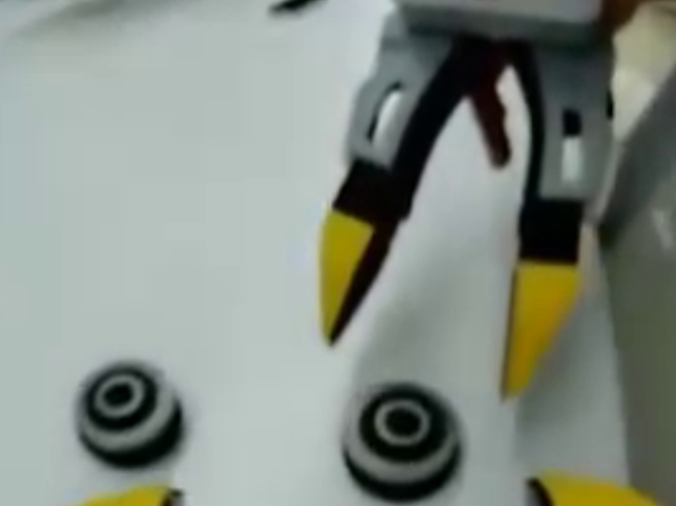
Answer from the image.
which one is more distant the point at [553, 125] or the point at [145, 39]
The point at [145, 39]
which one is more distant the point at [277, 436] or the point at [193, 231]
The point at [193, 231]
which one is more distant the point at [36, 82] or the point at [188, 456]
The point at [36, 82]
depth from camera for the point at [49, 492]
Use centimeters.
Approx. 17.4 centimetres
